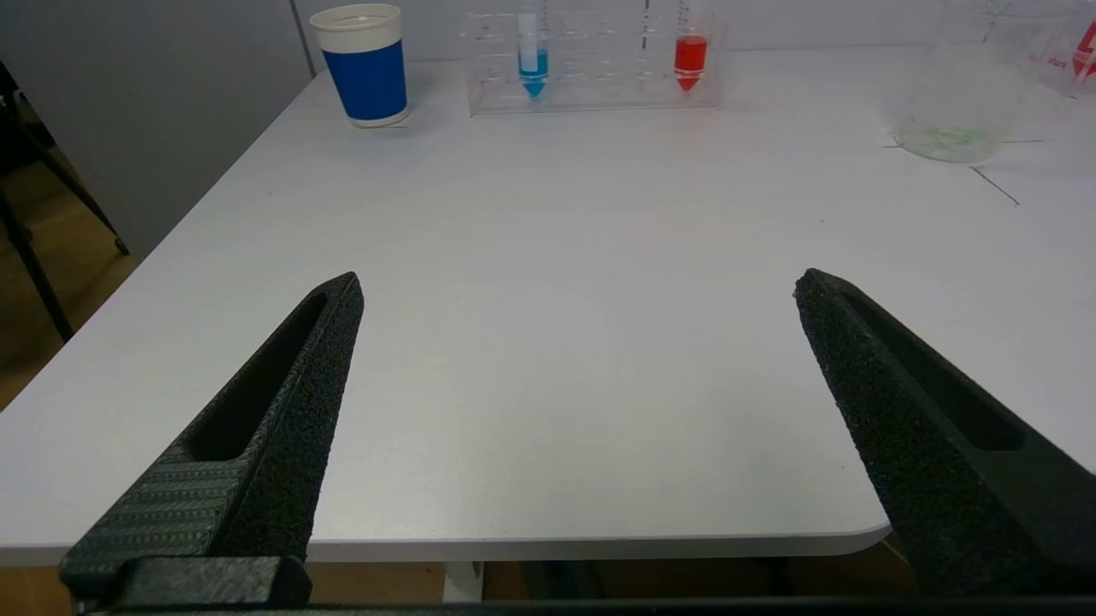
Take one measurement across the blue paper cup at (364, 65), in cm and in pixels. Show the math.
Real size ≈ 6.5 cm
Edge pixels: (328, 68), (403, 63)
Size in the image = √((403 - 328)² + (68 - 63)²) = 75 px
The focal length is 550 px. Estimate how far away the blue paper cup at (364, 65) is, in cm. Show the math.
Distance from the camera = focal length · real size / size in the image = 550 · 6.5 / 75 = 47.7 cm
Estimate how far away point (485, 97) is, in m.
0.530
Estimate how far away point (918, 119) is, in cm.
41.9
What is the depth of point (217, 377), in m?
0.291
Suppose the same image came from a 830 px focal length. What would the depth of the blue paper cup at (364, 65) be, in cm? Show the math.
Distance from the camera = focal length · real size / size in the image = 830 · 6.5 / 75 = 71.9 cm
